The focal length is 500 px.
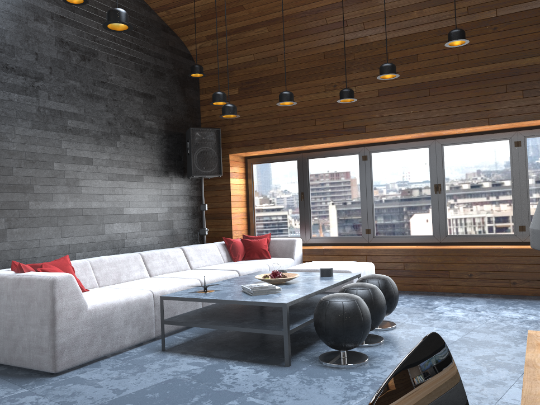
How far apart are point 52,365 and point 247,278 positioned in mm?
1900

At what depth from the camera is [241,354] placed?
370 centimetres

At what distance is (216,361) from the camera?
11.7 ft

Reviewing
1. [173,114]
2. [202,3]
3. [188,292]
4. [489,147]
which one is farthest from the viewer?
[173,114]

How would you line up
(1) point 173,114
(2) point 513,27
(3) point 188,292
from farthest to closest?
(1) point 173,114
(2) point 513,27
(3) point 188,292

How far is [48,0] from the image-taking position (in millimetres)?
5384

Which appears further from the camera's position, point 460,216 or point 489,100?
point 460,216

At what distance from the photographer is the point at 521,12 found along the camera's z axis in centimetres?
559

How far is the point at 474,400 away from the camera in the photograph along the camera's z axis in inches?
105

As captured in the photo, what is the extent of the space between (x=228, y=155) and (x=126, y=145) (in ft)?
5.53

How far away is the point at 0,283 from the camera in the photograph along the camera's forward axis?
3621 millimetres

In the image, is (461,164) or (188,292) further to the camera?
(461,164)

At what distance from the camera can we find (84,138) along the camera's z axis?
5.73 metres

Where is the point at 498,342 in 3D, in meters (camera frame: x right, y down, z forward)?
(1.74, 1.06, 3.76)

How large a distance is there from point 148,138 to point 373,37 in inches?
128

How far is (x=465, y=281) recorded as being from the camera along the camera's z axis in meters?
5.89

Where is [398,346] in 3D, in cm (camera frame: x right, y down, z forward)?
(97, 109, 375)

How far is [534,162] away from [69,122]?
17.9 ft

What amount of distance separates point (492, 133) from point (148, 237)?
15.0 ft

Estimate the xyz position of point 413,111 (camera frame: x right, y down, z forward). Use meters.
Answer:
(1.79, -1.14, 6.17)

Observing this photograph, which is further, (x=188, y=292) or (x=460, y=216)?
(x=460, y=216)

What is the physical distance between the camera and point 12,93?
16.3 ft

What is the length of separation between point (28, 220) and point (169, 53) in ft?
10.8
